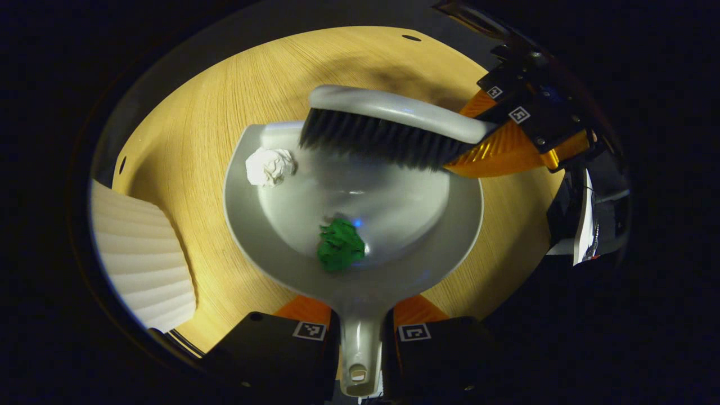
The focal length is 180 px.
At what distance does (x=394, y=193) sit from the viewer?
14.8cm

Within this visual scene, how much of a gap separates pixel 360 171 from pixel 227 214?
4.28 inches

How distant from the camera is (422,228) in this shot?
14.6 centimetres

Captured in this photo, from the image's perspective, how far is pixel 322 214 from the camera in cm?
14.3

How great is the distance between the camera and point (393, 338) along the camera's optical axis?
0.204ft

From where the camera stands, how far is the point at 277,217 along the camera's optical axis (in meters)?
0.137

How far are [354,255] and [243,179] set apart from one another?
0.362 feet

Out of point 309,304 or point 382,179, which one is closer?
point 309,304

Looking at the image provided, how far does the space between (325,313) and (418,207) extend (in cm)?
11.6

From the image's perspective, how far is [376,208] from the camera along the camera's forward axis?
0.147 meters

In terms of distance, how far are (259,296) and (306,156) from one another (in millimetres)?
160

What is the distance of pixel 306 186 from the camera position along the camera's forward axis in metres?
0.142

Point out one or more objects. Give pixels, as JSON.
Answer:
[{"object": "green paper wad", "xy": [340, 246]}, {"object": "white paper wad", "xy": [270, 166]}, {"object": "white ribbed garbage bin", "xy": [140, 253]}, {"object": "grey dustpan", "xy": [461, 225]}, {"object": "wooden worktop", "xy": [185, 146]}]

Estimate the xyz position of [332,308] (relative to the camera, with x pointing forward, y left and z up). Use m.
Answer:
(0.090, 0.016, -0.069)

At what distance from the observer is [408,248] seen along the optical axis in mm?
143

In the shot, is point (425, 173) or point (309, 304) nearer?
point (309, 304)

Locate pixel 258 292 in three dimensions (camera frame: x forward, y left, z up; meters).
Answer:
(0.139, 0.101, -0.098)
